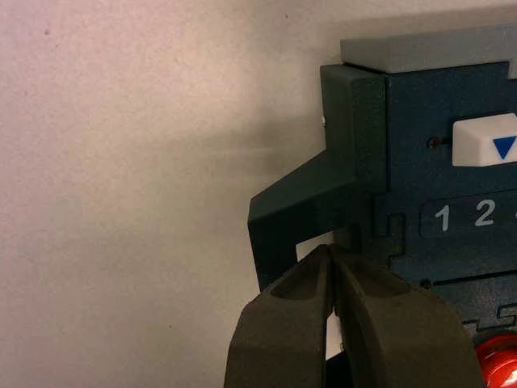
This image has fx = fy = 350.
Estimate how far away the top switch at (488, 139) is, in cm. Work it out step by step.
True span ≈ 1.3 cm
Edge pixels: (485, 117), (492, 164)
Apparent span = √((492 − 485)² + (164 − 117)²) = 48 px
Depth = focal length × true span ÷ apparent span = 350 × 1.3 ÷ 48 = 9.5 cm
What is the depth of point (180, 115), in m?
0.173
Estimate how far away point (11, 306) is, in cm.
21.3
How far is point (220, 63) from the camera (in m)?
0.165
